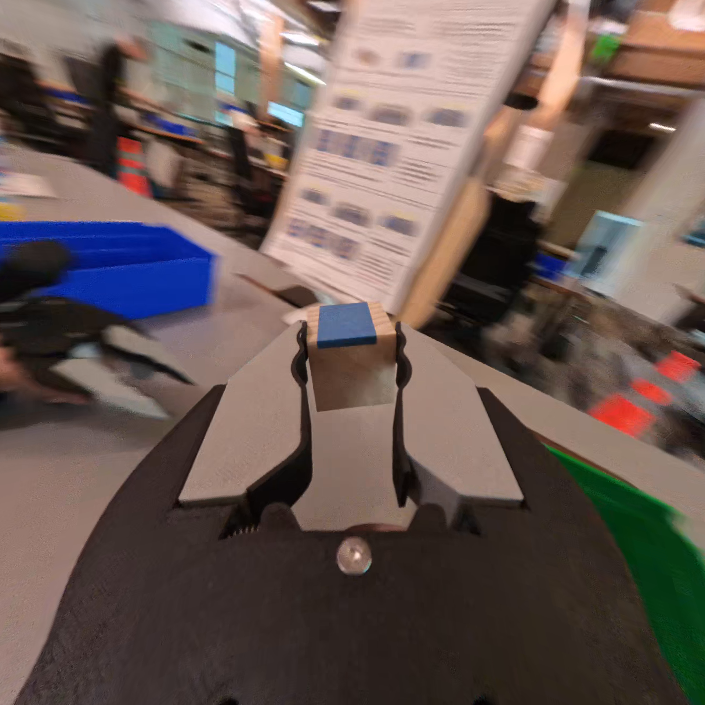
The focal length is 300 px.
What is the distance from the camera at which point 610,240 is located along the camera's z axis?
1.439 metres

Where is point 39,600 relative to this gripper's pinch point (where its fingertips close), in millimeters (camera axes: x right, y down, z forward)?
(-230, 197, 65)

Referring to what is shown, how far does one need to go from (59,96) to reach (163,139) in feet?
3.440

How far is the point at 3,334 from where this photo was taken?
0.256 m

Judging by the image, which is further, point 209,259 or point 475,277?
point 475,277

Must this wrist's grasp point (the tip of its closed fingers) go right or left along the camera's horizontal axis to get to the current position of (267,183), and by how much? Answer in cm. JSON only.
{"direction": "left", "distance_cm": 81.9}

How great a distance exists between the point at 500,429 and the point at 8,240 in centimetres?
74.1

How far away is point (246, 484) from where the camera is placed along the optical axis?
6.4cm

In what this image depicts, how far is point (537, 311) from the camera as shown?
3.737m

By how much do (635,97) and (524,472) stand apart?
7.683 meters

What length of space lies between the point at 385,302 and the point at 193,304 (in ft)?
1.257

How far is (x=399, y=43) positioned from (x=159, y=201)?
4595 millimetres

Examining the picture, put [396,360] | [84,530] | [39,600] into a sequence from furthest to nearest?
1. [84,530]
2. [39,600]
3. [396,360]

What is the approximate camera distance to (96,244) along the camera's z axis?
0.568 metres

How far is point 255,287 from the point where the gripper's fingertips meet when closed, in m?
0.636

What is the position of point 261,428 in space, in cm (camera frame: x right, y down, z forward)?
(-2.4, 2.0, 7.8)

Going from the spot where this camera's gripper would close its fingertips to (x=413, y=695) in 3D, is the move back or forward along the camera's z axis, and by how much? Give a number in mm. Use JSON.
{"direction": "back", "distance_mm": 116}

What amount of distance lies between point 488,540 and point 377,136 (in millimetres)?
538

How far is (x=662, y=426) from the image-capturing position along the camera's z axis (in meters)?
2.202

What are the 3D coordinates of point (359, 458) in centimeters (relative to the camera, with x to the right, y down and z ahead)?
(0.9, 13.9, 38.8)

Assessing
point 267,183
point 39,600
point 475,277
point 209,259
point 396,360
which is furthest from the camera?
point 267,183

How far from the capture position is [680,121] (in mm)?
4435

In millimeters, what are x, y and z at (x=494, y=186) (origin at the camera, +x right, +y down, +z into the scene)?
(825, -967, 1724)

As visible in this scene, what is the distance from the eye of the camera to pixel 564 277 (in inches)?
83.35

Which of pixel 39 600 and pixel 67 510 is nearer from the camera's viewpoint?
pixel 39 600

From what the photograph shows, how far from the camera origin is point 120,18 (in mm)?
4862
